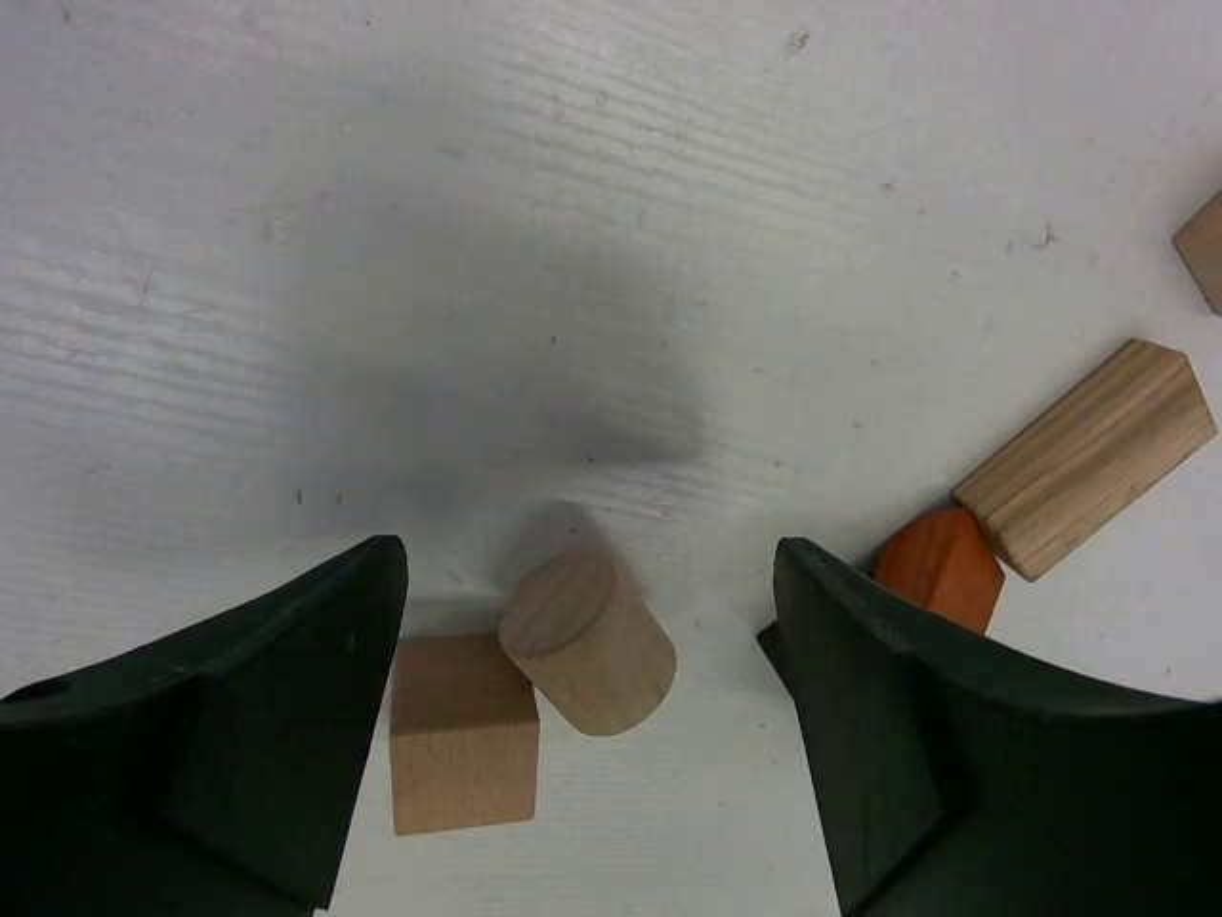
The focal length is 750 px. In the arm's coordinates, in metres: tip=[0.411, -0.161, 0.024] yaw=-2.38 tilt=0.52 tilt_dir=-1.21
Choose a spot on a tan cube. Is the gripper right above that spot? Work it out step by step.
Tan cube: at (459, 732)
Spot straight below the gripper: (562, 533)
Error right in the picture ≈ -0.025 m
Error up in the picture ≈ -0.028 m
Picture right, in the arm's axes = (cos(yaw), sin(yaw)) = (cos(-2.38), sin(-2.38)) = (-0.724, -0.690)
Picture up, in the arm's axes = (-sin(yaw), cos(yaw)) = (0.690, -0.724)
Move = error right × picture right + error up × picture up = -0.025 × (-0.724, -0.690) + (-0.028) × (0.690, -0.724) = (-0.001, 0.038) m
Target = tip + move = (0.411, -0.161) + (-0.001, 0.038) = (0.410, -0.123) m
Distance to move = √((-0.001)² + 0.038²) = 0.038 m
Lined up (within 0.02 m)? 0.038 ≥ 0.02, so no
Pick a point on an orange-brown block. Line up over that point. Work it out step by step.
Orange-brown block: at (940, 568)
Spot straight below the gripper: (562, 533)
Error right in the picture ≈ 0.089 m
Error up in the picture ≈ -0.011 m
Picture right, in the arm's axes = (cos(yaw), sin(yaw)) = (cos(-2.38), sin(-2.38)) = (-0.724, -0.690)
Picture up, in the arm's axes = (-sin(yaw), cos(yaw)) = (0.690, -0.724)
Move = error right × picture right + error up × picture up = 0.089 × (-0.724, -0.690) + (-0.011) × (0.690, -0.724) = (-0.072, -0.053) m
Target = tip + move = (0.411, -0.161) + (-0.072, -0.053) = (0.339, -0.214) m
Distance to move = √((-0.072)² + (-0.053)²) = 0.089 m
Lined up before the move (within 0.02 m)? 0.089 ≥ 0.02, so no
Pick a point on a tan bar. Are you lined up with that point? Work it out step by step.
Tan bar: at (1085, 455)
Spot straight below the gripper: (562, 533)
Error right in the picture ≈ 0.125 m
Error up in the picture ≈ 0.016 m
Picture right, in the arm's axes = (cos(yaw), sin(yaw)) = (cos(-2.38), sin(-2.38)) = (-0.724, -0.690)
Picture up, in the arm's axes = (-sin(yaw), cos(yaw)) = (0.690, -0.724)
Move = error right × picture right + error up × picture up = 0.125 × (-0.724, -0.690) + 0.016 × (0.690, -0.724) = (-0.079, -0.098) m
Target = tip + move = (0.411, -0.161) + (-0.079, -0.098) = (0.332, -0.259) m
Distance to move = √((-0.079)² + (-0.098)²) = 0.126 m
Lined up (within 0.02 m)? 0.126 ≥ 0.02, so no
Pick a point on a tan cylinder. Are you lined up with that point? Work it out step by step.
Tan cylinder: at (594, 639)
Spot straight below the gripper: (562, 533)
Error right in the picture ≈ 0.002 m
Error up in the picture ≈ -0.010 m
Picture right, in the arm's axes = (cos(yaw), sin(yaw)) = (cos(-2.38), sin(-2.38)) = (-0.724, -0.690)
Picture up, in the arm's axes = (-sin(yaw), cos(yaw)) = (0.690, -0.724)
Move = error right × picture right + error up × picture up = 0.002 × (-0.724, -0.690) + (-0.010) × (0.690, -0.724) = (-0.008, 0.006) m
Target = tip + move = (0.411, -0.161) + (-0.008, 0.006) = (0.403, -0.155) m
Distance to move = √((-0.008)² + 0.006²) = 0.010 m
Lined up (within 0.02 m)? 0.010 < 0.02, so yes
